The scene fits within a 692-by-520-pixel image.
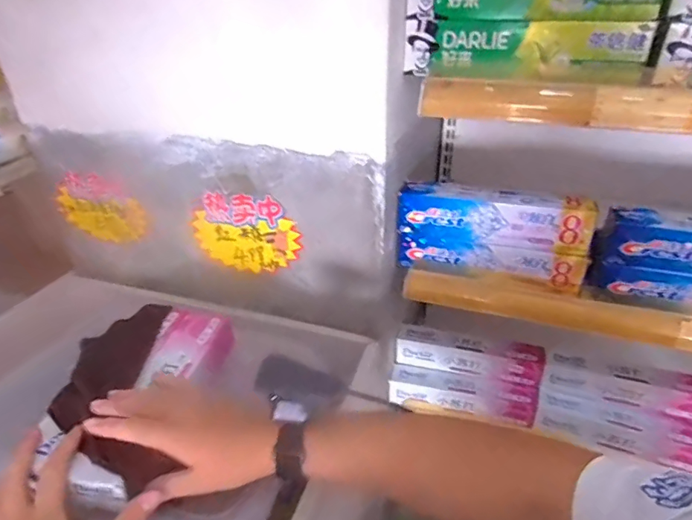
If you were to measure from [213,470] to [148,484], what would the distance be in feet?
0.170

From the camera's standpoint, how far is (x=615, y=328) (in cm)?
56.7

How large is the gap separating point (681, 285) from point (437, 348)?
35.3 cm

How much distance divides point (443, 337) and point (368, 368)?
199 mm

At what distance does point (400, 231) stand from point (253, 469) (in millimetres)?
341

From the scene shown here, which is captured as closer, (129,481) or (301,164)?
(129,481)

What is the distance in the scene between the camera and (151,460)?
0.374 m

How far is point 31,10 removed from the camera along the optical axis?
0.527 metres

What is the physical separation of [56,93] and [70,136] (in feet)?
0.194

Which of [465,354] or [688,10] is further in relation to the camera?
[465,354]

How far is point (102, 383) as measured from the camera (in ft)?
1.452

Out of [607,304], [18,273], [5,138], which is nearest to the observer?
[607,304]

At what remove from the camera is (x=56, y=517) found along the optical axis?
0.357 m

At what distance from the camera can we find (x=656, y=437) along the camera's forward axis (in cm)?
65.9

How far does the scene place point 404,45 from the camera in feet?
1.621

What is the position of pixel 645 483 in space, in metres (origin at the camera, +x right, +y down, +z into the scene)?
(0.198, 0.147, 0.300)

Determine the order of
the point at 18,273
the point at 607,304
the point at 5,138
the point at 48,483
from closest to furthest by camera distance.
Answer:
the point at 48,483
the point at 607,304
the point at 5,138
the point at 18,273

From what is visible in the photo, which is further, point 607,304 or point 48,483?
point 607,304

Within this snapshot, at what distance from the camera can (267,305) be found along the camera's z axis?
666 mm

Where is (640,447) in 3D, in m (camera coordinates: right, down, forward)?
(0.430, 0.273, 0.663)

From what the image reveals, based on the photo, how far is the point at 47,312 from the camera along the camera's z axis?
72.2 cm

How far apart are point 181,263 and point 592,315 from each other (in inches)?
22.42

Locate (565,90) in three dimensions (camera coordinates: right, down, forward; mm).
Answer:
(219, -169, 455)
